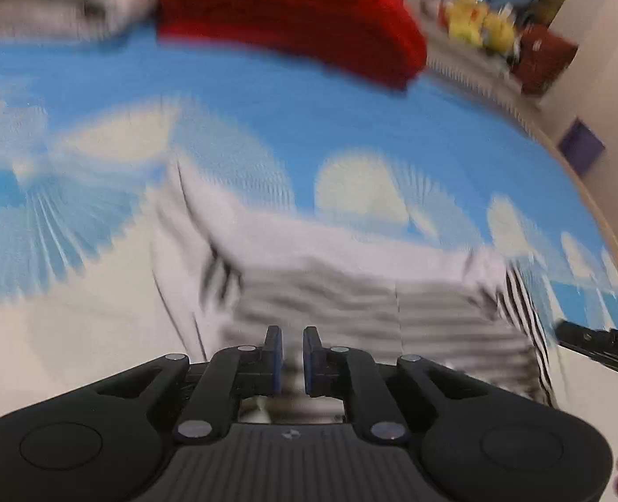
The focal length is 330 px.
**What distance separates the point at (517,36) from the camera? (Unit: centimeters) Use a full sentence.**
Looking through the camera, the point at (517,36) is about 109.9 cm away.

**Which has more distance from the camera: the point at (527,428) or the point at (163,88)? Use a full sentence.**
Of the pair the point at (163,88) and the point at (527,428), the one farther out is the point at (163,88).

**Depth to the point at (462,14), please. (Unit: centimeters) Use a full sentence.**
The point at (462,14) lies at roughly 99.5 cm from the camera.

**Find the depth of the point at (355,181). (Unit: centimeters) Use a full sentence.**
Looking through the camera, the point at (355,181) is about 39.9 cm away.

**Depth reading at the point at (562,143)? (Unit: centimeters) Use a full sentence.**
In this image, the depth of the point at (562,143) is roughly 109.3 cm.

